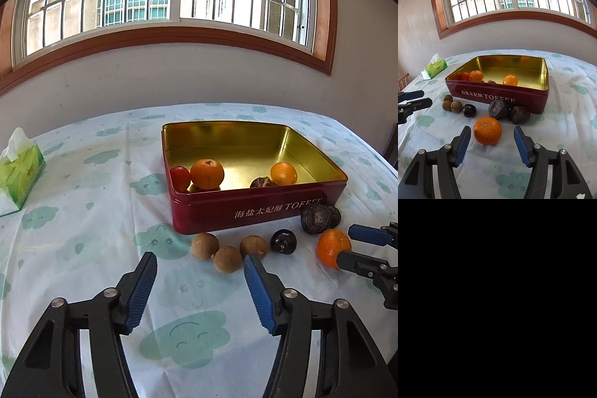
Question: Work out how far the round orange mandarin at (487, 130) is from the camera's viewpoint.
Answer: Approx. 116 mm.

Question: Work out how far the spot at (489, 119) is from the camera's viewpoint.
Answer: Approx. 131 mm.

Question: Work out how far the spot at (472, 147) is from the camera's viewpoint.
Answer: Approx. 127 mm.

